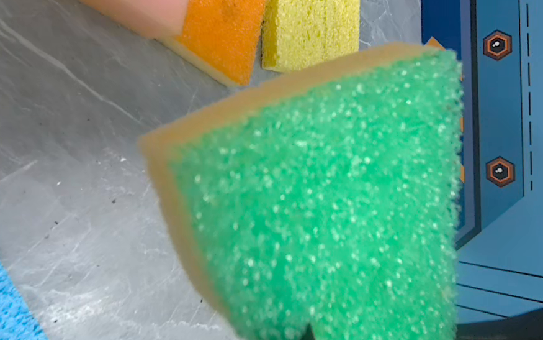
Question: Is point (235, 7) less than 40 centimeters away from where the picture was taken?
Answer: yes

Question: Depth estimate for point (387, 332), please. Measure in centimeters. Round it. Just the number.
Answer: 11

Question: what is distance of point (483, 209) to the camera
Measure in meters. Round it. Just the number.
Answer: 0.72

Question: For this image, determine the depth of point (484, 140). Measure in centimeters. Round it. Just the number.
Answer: 70

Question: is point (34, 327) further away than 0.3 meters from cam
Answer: no

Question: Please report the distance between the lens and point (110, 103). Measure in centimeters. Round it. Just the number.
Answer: 23

